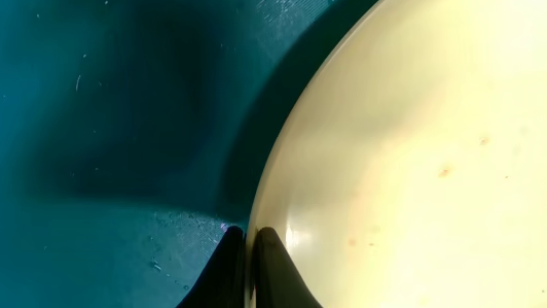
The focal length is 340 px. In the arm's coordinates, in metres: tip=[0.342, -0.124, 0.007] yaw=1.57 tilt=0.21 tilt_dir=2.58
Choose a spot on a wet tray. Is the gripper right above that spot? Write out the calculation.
Wet tray: at (74, 94)
Where the gripper would land: (243, 225)
Offset right in the image ≈ -0.045 m
Offset up in the image ≈ 0.042 m
Image right, in the arm's axes = (cos(yaw), sin(yaw)) = (cos(1.57), sin(1.57)) = (0.001, 1.000)
Image up, in the arm's axes = (-sin(yaw), cos(yaw)) = (-1.000, 0.001)
Move = offset right × image right + offset up × image up = -0.045 × (0.001, 1.000) + 0.042 × (-1.000, 0.001) = (-0.042, -0.045) m
New position = tip + move = (0.342, -0.124) + (-0.042, -0.045) = (0.300, -0.169) m
Length of the move = √((-0.042)² + (-0.045)²) = 0.062 m
Lined up (within 0.02 m)? 0.062 ≥ 0.02, so no
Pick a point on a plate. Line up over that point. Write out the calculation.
Plate: at (434, 145)
Where the gripper would land: (243, 225)
Offset right in the image ≈ 0.060 m
Offset up in the image ≈ 0.025 m
Image right, in the arm's axes = (cos(yaw), sin(yaw)) = (cos(1.57), sin(1.57)) = (0.001, 1.000)
Image up, in the arm's axes = (-sin(yaw), cos(yaw)) = (-1.000, 0.001)
Move = offset right × image right + offset up × image up = 0.060 × (0.001, 1.000) + 0.025 × (-1.000, 0.001) = (-0.025, 0.060) m
New position = tip + move = (0.342, -0.124) + (-0.025, 0.060) = (0.317, -0.064) m
Length of the move = √((-0.025)² + 0.060²) = 0.065 m
Lined up already (within 0.02 m)? 0.065 ≥ 0.02, so no
